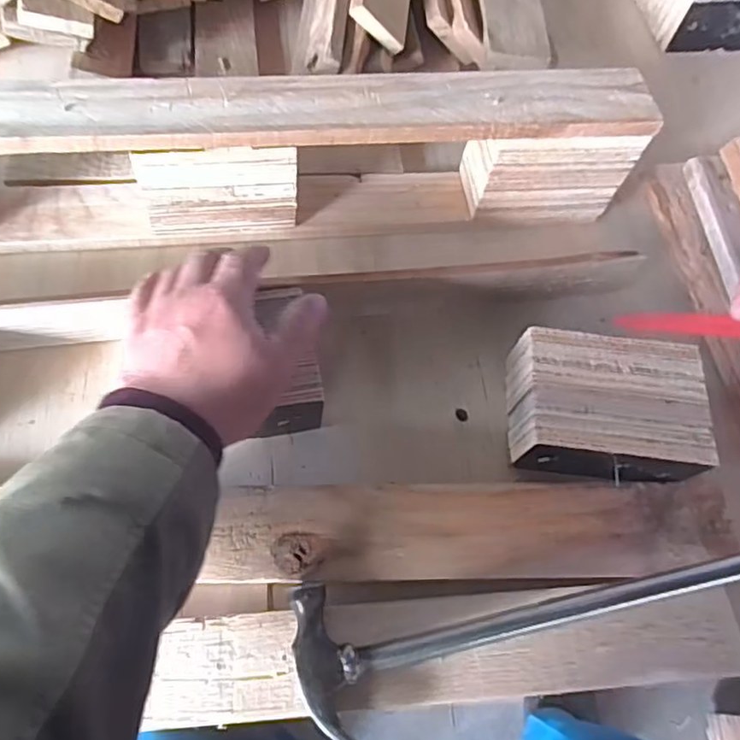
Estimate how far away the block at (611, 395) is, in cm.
43.4
